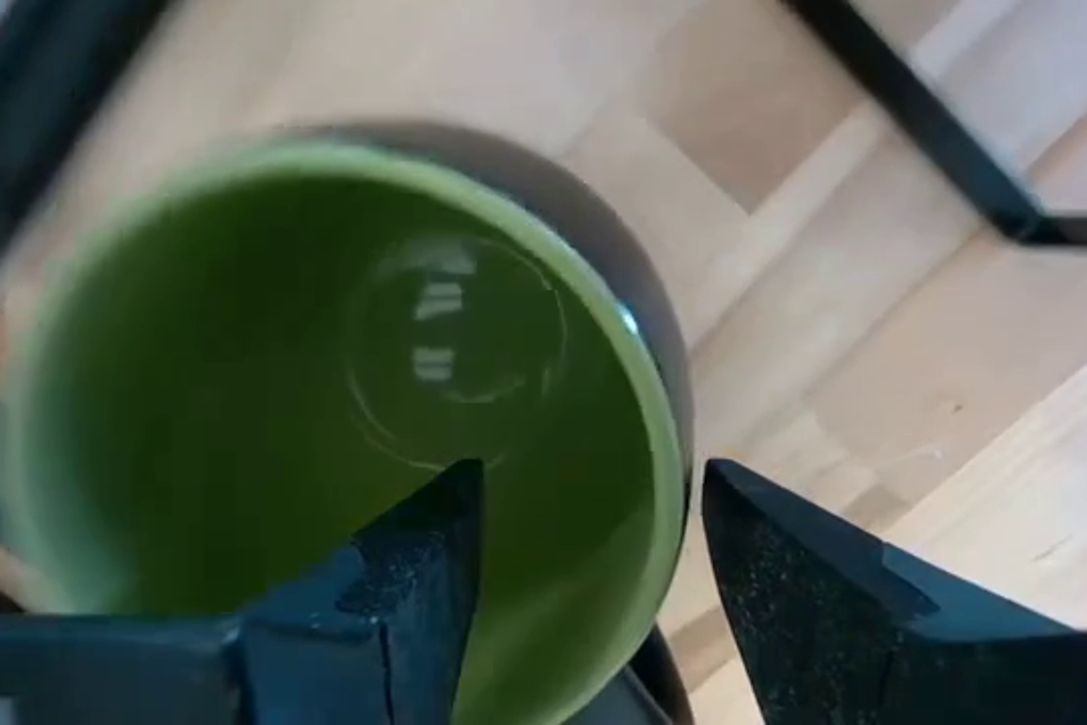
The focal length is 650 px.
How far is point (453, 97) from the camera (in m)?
0.171
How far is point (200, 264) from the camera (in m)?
0.099
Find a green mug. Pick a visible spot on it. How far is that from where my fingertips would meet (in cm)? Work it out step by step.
Where the fingertips would meet: at (591, 483), depth ≈ 11.0 cm
Green mug: at (335, 393), depth ≈ 15.1 cm
Forward = object depth - fingertip depth = 15.1 - 11.0 = 4.1 cm
Right of the fingertips ≈ -5.5 cm
Down from the fingertips ≈ -1.3 cm
Distance = sqrt(forward^2 + right^2 + down^2) = sqrt(4.1^2 + (-5.5)^2 + (-1.3)^2) = 7.0 cm
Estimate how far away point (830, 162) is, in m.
0.169
